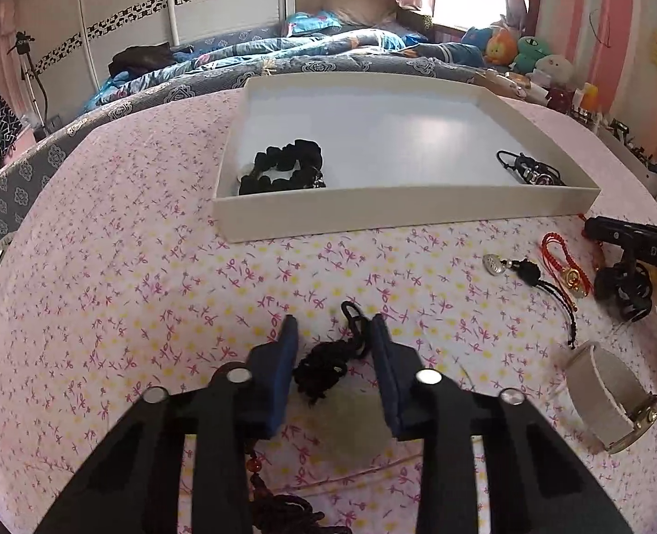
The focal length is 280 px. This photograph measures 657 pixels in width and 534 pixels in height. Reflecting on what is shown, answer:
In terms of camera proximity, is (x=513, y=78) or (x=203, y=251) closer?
(x=203, y=251)

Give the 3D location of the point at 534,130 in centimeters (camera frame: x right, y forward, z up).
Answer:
(24.5, 24.1, 15.9)

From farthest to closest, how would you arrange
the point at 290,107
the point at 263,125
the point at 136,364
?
the point at 290,107
the point at 263,125
the point at 136,364

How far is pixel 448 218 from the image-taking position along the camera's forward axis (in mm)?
174

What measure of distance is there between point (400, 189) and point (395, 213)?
0.062 feet

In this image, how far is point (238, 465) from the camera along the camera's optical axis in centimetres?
4.8

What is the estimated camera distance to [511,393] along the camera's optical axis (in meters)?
0.064

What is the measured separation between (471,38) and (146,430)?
5.657 ft

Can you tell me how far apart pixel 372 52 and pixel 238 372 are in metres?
1.370

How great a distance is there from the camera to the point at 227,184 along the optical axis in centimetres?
16.6

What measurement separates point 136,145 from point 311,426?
33.1 centimetres

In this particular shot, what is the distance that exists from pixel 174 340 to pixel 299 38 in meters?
1.591

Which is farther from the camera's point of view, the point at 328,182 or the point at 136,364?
the point at 328,182

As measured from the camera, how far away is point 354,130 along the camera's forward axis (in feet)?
0.826

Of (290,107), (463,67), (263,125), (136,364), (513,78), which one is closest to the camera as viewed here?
(136,364)

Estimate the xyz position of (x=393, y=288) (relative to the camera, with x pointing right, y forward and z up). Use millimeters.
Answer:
(34, 147, -11)

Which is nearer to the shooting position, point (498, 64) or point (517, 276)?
point (517, 276)

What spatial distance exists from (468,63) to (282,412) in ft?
3.822

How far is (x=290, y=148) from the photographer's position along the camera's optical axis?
19.6 cm

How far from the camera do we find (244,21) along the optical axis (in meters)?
1.637

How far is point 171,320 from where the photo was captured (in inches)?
5.16

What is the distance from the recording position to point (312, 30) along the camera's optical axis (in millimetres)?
1558

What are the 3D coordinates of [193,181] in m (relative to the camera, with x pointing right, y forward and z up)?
(-0.109, 0.203, 0.068)
